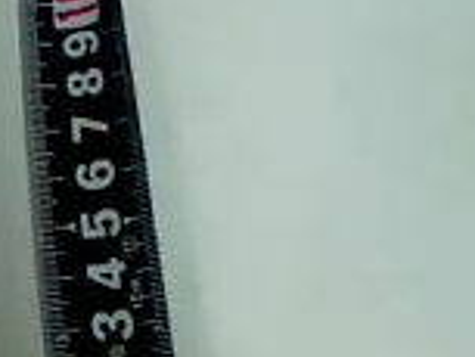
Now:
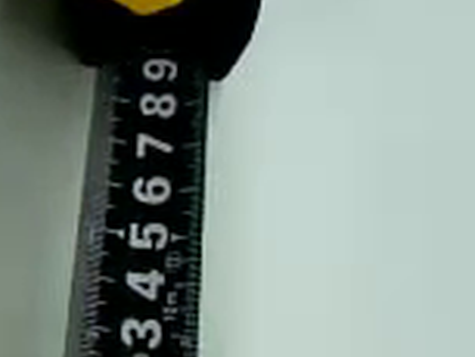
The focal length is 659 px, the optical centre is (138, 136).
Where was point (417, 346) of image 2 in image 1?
out of view
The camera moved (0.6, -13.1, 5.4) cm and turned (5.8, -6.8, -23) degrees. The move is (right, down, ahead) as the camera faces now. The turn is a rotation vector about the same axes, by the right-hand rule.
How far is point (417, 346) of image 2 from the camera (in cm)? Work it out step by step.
In image 1: out of view, so can't triangulate
Depth by eye ~ 13.6 cm
